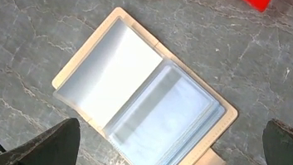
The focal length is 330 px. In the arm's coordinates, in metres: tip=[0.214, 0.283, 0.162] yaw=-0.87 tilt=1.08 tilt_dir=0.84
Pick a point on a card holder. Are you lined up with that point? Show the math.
Card holder: pixel (144, 104)
Where the gripper would land if lowered vertically: (210, 135)
Gap right in the image ≈ -0.061 m
Gap up in the image ≈ 0.030 m
Image right, in the arm's axes = (cos(yaw), sin(yaw)) = (cos(-0.87), sin(-0.87)) = (0.645, -0.764)
Image up, in the arm's axes = (-sin(yaw), cos(yaw)) = (0.764, 0.645)
Move = gap right × image right + gap up × image up = -0.061 × (0.645, -0.764) + 0.030 × (0.764, 0.645) = (-0.016, 0.066) m
Goal = tip + move = (0.214, 0.283) + (-0.016, 0.066) = (0.198, 0.349) m
Length of the move = √((-0.016)² + 0.066²) = 0.068 m
Lined up (within 0.02 m)? 0.068 ≥ 0.02, so no
